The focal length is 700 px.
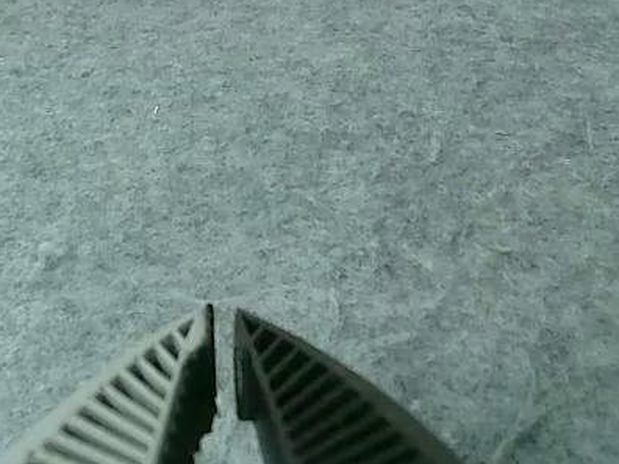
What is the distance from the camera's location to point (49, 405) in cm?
22.2

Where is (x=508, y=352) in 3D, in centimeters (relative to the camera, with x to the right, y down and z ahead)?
(6.2, 3.7, 22.4)

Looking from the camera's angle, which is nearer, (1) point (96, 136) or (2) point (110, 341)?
(2) point (110, 341)

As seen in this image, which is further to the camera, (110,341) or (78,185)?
(78,185)

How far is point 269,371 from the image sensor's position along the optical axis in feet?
0.362

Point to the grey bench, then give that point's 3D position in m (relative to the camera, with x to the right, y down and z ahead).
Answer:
(266, 64), at (-0.020, -0.076, 0.318)

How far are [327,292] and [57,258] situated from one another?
0.101 m

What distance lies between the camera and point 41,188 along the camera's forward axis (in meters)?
0.279

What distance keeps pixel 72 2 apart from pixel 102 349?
21.0 cm

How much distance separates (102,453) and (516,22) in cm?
29.7

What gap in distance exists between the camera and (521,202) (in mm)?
260

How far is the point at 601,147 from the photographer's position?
0.276 meters

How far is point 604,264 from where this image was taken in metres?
0.242

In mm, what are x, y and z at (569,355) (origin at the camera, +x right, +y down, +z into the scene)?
(80, 38, 222)

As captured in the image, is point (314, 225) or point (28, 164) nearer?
point (314, 225)

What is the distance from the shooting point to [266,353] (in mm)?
114

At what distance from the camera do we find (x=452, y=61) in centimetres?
31.3

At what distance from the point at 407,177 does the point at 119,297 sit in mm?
115
